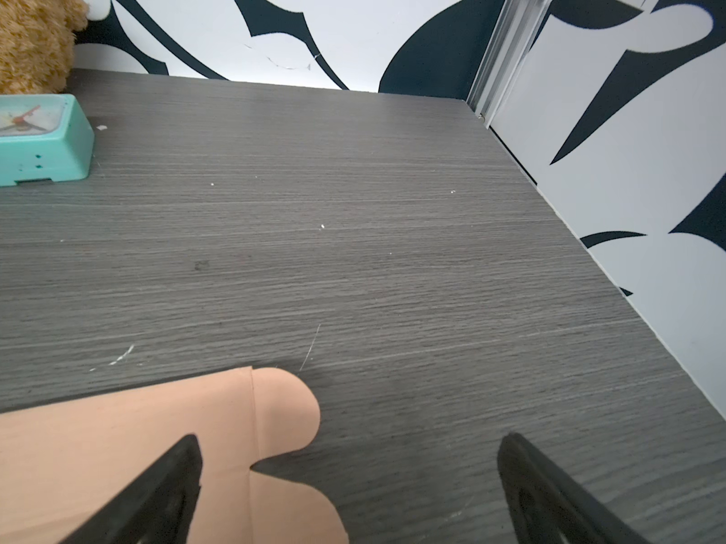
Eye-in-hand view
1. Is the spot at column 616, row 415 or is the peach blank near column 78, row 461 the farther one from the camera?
the spot at column 616, row 415
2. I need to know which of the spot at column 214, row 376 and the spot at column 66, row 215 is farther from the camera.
the spot at column 66, row 215
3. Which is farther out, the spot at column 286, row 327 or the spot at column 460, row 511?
the spot at column 286, row 327
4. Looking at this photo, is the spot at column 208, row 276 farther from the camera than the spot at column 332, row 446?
yes
